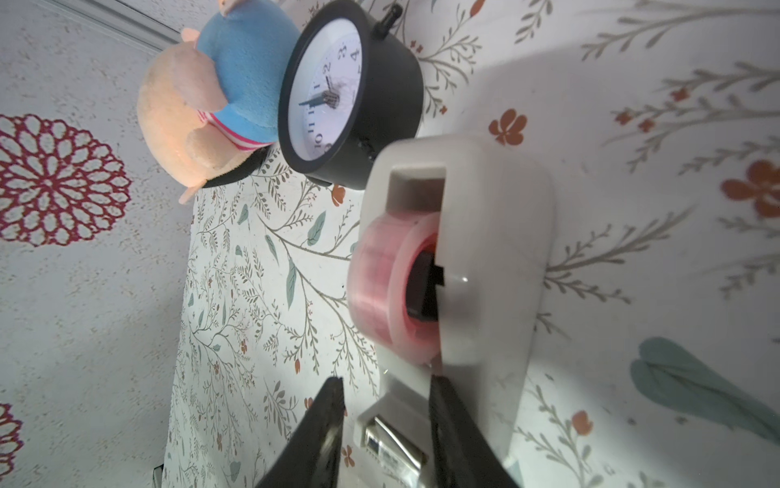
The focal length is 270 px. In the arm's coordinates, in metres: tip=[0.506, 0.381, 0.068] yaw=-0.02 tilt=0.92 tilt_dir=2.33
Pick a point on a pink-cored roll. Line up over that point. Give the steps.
Pink-cored roll: pixel (402, 234)
Where the gripper would land: (413, 384)
Gap right in the picture ~ 0.018 m (as if seen from straight overhead; perspective puts the point's pixel left of the landing spot)
Gap up in the picture ~ 0.049 m
Picture right, in the arm's axes = (cos(yaw), sin(yaw)) = (cos(-0.02), sin(-0.02)) = (1.000, -0.020)
Picture up, in the arm's axes = (-sin(yaw), cos(yaw)) = (0.020, 1.000)
Move = gap right * picture right + gap up * picture up = 0.018 * (1.000, -0.020) + 0.049 * (0.020, 1.000) = (0.019, 0.049) m
New position = tip + move = (0.506, 0.381) + (0.019, 0.049) = (0.525, 0.430) m
Length of the move = sqrt(0.019**2 + 0.049**2) = 0.053 m
Lined up already (within 0.02 m)? 0.053 >= 0.02, so no
